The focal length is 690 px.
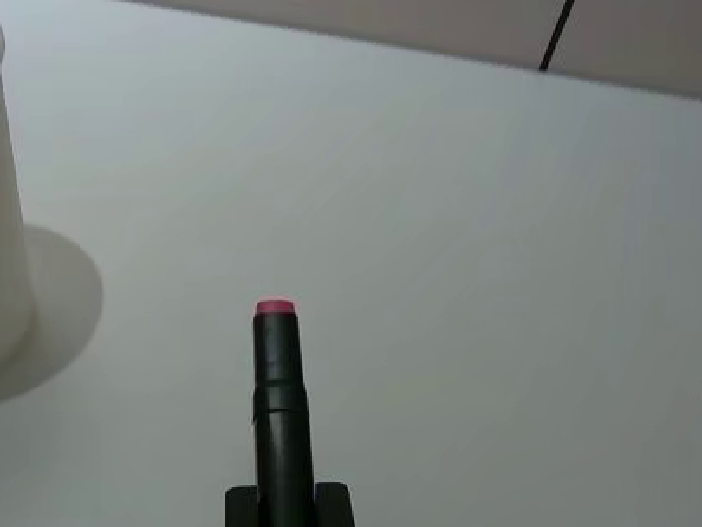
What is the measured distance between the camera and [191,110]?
35.0 centimetres

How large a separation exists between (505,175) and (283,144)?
109mm

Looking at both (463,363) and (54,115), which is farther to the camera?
(54,115)

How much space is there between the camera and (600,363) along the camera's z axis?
279 millimetres

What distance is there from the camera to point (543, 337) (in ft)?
0.93

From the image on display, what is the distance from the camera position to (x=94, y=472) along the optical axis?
0.699ft

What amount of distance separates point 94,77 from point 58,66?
2.2cm

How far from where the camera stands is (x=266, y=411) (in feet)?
0.55

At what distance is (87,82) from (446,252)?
8.17 inches

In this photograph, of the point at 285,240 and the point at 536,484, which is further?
the point at 285,240

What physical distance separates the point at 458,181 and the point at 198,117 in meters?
0.13

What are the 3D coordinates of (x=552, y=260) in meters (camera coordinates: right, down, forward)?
(0.087, -0.001, 0.313)

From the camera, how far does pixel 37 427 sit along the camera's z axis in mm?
220

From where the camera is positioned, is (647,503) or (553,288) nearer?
(647,503)

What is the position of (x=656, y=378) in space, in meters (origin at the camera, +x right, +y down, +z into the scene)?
(0.118, 0.045, 0.278)

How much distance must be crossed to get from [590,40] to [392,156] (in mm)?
146

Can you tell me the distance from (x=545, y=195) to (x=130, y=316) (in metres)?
0.20

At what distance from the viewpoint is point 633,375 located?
277mm

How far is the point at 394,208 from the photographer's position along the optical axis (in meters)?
0.32

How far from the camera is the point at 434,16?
40.7 centimetres

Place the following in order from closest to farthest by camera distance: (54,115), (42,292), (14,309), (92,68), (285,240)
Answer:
(14,309), (42,292), (285,240), (54,115), (92,68)

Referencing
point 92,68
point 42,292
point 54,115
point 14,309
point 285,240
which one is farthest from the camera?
point 92,68

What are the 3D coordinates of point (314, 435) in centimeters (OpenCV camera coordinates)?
(-1.3, 6.1, 23.7)
